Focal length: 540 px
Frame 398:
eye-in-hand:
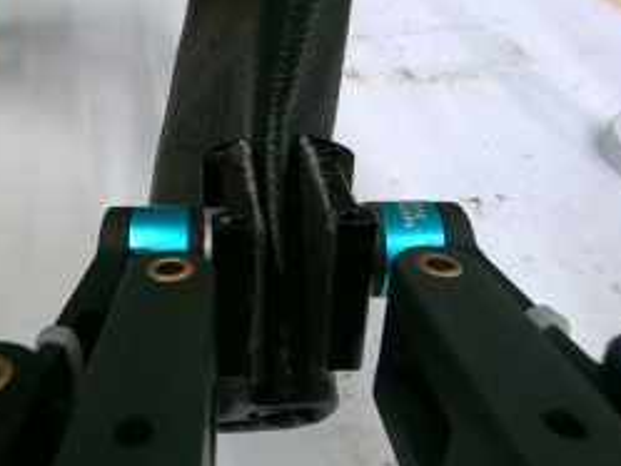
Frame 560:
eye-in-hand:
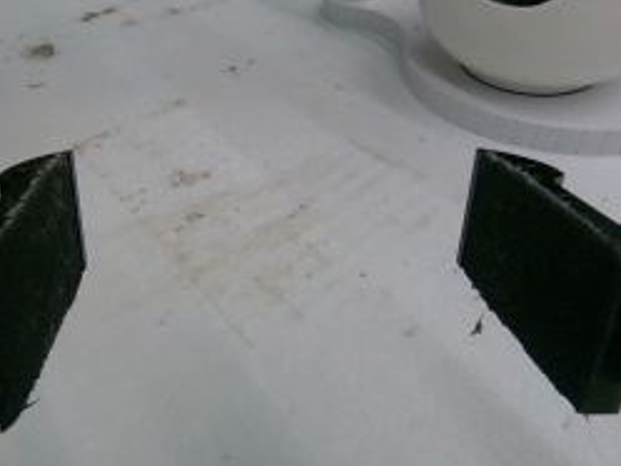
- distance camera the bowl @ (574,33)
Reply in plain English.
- I'd estimate 9.9 in.
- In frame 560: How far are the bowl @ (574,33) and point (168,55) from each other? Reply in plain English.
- Somewhere around 9.8 in.
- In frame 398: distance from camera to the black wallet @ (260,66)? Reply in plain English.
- 4.7 in, roughly.
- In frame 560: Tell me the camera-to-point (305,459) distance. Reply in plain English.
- 6.7 in.
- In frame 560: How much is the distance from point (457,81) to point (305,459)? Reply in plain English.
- Around 8.9 in, point to point.
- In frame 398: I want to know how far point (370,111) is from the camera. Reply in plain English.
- 13.6 in, roughly.
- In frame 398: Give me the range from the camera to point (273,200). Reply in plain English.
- The depth is 4.2 in.
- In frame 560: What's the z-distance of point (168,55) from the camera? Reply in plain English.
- I'd say 14.6 in.
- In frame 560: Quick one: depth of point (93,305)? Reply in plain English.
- 8.4 in from the camera.
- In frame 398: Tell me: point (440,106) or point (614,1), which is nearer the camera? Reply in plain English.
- It's point (440,106).
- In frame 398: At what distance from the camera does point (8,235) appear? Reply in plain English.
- It's about 9.5 in away.
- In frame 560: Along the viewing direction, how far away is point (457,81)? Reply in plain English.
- That's 12.3 in.
